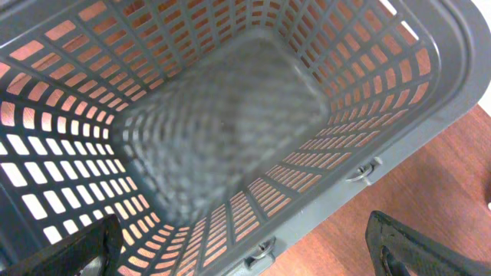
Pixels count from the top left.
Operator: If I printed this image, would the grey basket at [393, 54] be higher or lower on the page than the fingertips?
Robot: higher
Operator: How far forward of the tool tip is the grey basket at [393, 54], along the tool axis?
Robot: 226 millimetres
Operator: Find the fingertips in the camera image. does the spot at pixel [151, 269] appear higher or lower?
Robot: lower
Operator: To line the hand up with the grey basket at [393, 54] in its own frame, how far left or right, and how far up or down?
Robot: right: 168 millimetres; up: 35 millimetres
